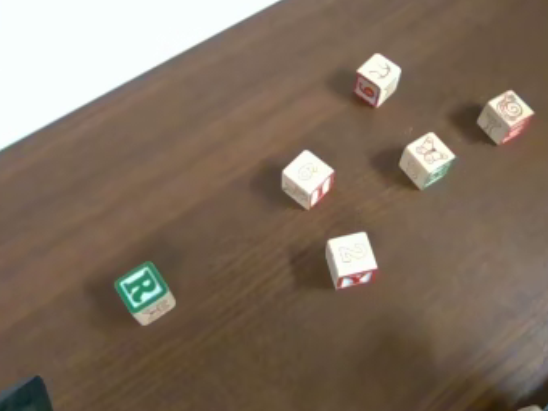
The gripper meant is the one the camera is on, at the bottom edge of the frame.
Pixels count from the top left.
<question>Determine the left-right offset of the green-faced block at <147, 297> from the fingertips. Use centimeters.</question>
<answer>left 11.6 centimeters</answer>
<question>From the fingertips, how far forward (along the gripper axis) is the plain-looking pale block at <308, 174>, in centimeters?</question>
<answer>about 32.1 centimeters</answer>
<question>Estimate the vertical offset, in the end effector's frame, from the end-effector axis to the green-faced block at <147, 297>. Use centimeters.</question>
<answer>down 14.1 centimeters</answer>
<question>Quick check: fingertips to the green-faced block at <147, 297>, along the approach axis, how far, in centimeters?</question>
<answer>about 23.5 centimeters</answer>
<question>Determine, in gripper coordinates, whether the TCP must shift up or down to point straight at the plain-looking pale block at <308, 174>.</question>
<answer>down</answer>
